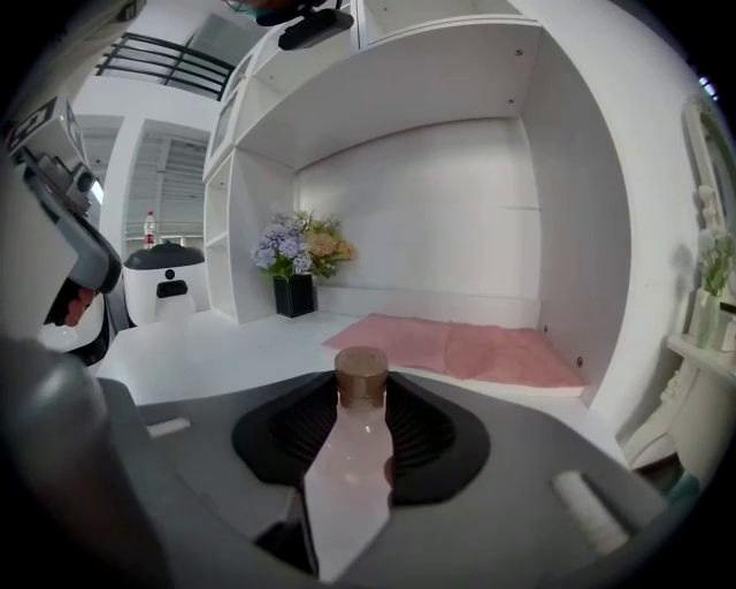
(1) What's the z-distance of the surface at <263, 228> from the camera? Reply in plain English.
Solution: Its depth is about 0.456 metres.
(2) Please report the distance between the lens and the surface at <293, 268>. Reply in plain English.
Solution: It's about 0.399 metres away.
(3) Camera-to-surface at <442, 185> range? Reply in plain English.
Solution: Its depth is about 0.347 metres.
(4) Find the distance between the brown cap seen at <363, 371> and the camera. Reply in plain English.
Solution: 0.089 metres, roughly.
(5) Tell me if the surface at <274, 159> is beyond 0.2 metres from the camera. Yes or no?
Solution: yes
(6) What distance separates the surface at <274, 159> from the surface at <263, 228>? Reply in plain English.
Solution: Estimated: 0.234 metres.
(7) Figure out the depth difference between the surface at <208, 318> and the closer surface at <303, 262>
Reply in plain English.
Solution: Depth difference is 0.082 metres.
